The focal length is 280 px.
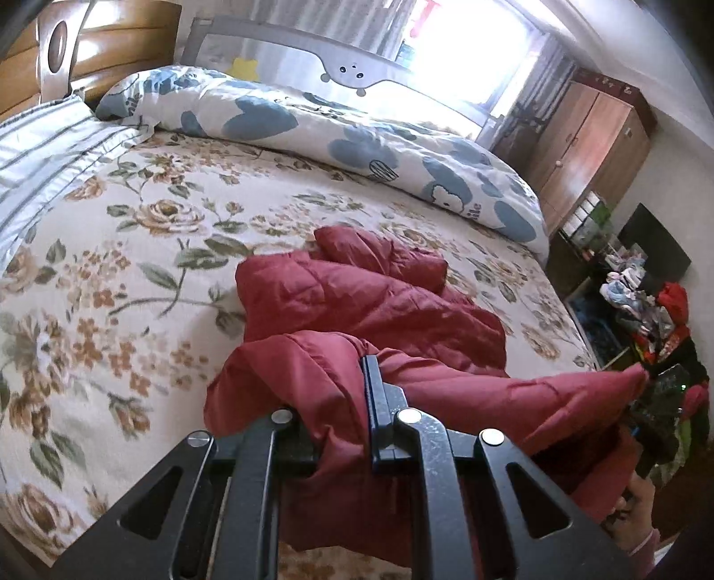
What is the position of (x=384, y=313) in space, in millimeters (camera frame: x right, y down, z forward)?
(51, 26, 333)

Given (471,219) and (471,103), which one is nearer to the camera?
(471,219)

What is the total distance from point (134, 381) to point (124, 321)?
0.297ft

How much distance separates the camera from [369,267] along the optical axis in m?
0.463

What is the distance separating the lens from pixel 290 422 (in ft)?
0.252

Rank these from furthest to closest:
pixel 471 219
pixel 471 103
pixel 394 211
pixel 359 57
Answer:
1. pixel 471 103
2. pixel 359 57
3. pixel 471 219
4. pixel 394 211

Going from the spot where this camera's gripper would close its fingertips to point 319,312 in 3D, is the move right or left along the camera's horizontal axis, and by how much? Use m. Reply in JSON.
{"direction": "left", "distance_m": 0.026}

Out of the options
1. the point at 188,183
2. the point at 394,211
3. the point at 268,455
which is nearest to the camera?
the point at 268,455

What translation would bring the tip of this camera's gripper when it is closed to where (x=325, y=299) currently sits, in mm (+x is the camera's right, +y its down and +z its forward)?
(-20, -26, 188)

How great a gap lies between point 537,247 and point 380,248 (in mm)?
1016

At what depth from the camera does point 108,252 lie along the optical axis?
32.5 cm

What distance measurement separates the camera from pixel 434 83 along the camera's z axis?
3.823ft

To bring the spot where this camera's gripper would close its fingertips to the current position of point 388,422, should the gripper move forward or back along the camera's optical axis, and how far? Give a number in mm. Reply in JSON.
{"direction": "back", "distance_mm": 52}

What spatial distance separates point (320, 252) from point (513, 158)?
240.0 centimetres

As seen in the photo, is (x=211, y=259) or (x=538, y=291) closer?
(x=211, y=259)

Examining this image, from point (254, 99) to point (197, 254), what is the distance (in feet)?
2.116

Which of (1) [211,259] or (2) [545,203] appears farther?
(2) [545,203]

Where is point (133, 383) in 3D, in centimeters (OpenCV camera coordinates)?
(-24.1, 10.5, 23.5)

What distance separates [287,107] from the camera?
0.731 metres

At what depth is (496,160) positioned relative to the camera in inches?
44.18

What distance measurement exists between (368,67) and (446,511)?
5.424 feet

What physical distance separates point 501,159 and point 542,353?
6.661 feet

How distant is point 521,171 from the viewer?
6.579 feet

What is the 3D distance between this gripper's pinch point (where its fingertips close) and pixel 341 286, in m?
0.208

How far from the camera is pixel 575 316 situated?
145.3 cm

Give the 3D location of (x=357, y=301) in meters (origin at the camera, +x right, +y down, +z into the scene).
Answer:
(0.017, 0.011, 0.331)

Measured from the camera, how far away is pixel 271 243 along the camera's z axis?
484mm
